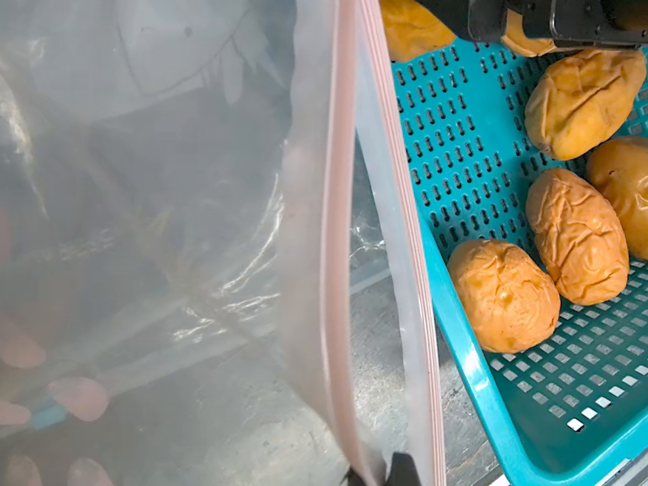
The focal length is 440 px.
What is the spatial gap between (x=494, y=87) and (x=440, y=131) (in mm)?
54

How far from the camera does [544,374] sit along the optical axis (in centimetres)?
25.4

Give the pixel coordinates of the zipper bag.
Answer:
[96,167]

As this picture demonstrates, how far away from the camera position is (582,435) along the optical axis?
21.1 cm

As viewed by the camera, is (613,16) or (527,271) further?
(527,271)

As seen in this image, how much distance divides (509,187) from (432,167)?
0.204 feet

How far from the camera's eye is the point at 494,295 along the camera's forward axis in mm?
247

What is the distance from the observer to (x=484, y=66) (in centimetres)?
30.3

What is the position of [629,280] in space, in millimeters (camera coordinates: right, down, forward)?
(221, 25, 290)

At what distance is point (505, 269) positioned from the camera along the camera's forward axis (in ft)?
0.812

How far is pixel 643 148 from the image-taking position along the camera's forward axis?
270 mm

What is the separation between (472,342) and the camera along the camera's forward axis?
0.629ft

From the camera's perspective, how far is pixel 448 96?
0.972 feet

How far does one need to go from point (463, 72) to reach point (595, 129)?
0.096m

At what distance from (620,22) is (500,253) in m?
0.129

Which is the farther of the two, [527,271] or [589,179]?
[589,179]

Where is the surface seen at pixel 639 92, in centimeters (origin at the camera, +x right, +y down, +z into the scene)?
(21.2, -9.5, 26.7)

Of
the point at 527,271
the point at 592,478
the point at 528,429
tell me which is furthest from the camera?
the point at 527,271
